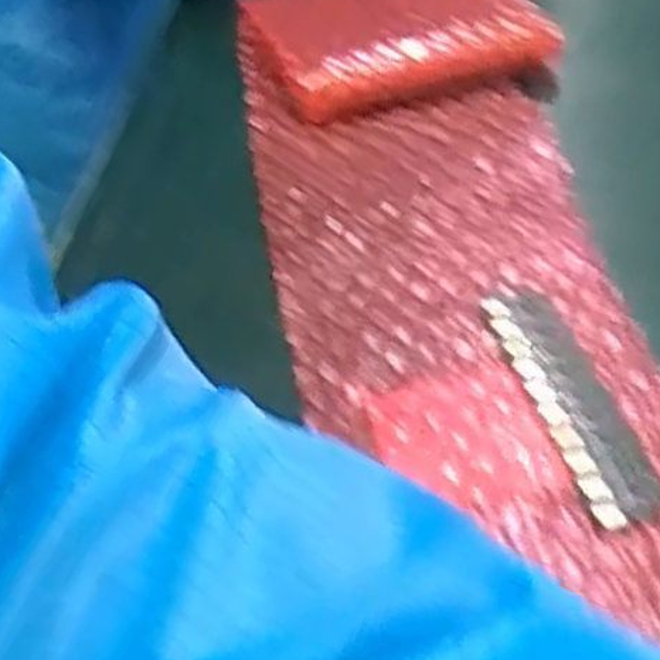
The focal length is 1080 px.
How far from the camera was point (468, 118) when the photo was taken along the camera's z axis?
443 mm

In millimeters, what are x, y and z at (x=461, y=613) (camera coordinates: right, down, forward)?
(24, 52, 203)

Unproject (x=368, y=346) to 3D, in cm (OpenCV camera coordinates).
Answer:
(1.4, 0.6, 38.1)

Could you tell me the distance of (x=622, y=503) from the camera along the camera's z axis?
0.328 m

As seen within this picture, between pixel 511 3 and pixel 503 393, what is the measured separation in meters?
0.220

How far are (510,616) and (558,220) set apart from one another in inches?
9.44

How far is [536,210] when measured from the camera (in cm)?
41.5

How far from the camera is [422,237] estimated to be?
0.415 m

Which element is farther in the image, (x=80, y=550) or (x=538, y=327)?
(x=538, y=327)

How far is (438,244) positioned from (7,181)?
0.177m

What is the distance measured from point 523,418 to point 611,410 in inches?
1.12

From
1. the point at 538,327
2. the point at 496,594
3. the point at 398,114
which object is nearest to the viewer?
the point at 496,594

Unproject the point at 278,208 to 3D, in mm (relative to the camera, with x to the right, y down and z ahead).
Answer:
(-21, -48, 429)

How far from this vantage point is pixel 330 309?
0.397 metres

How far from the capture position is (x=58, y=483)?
24.2 centimetres

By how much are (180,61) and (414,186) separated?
0.660 ft

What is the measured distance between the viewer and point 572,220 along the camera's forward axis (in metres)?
0.411

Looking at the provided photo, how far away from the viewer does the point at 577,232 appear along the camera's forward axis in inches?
16.00

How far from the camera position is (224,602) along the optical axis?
0.228m

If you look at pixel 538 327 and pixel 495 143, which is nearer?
pixel 538 327

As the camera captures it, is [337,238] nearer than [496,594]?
No

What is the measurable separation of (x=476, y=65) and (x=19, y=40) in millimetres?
364

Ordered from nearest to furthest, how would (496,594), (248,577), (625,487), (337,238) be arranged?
(496,594) → (248,577) → (625,487) → (337,238)
